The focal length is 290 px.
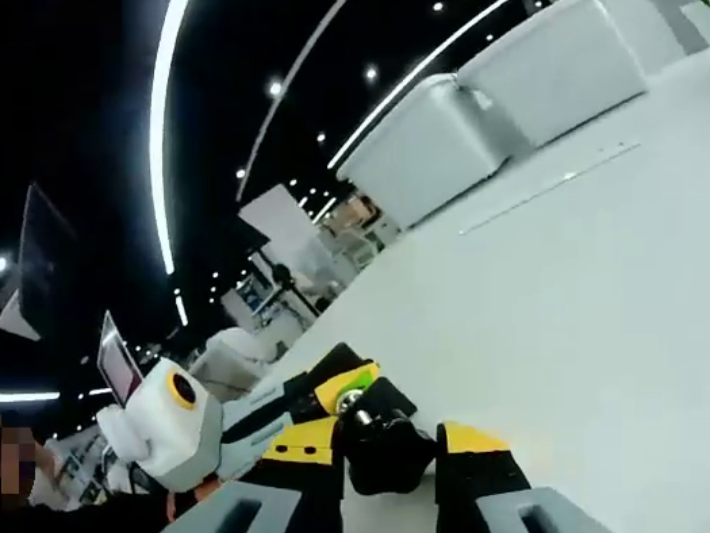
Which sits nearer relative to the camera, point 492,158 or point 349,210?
point 492,158

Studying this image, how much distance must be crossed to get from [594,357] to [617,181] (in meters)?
0.187

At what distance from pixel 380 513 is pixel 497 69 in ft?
2.171

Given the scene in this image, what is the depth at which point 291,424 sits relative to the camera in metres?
0.153

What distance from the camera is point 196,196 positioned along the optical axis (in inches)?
145.25

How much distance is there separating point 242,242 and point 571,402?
87.32 inches

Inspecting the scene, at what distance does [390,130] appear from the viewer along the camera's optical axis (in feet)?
2.113

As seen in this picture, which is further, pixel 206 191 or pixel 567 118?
pixel 206 191

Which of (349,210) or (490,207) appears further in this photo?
(349,210)

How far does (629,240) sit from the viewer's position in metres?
0.109

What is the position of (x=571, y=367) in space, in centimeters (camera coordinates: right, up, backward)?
(9.1, -4.2, -9.0)

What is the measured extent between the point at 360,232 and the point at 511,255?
126.88 inches

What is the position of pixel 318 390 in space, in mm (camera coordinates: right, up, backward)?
(-25, -80, -173)

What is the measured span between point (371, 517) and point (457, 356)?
0.111 m

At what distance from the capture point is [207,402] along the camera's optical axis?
0.174m

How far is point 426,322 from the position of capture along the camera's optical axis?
24.1cm

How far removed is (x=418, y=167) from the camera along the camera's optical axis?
0.682 metres

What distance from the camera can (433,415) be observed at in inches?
5.31

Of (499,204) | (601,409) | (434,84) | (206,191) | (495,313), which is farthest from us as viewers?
(206,191)

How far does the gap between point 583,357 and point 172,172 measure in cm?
391.3

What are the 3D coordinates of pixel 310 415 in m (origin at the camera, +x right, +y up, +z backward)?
(-0.030, -0.090, -0.157)

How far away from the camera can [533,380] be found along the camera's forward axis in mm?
102

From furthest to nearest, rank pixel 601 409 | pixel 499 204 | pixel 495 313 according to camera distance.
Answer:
pixel 499 204, pixel 495 313, pixel 601 409
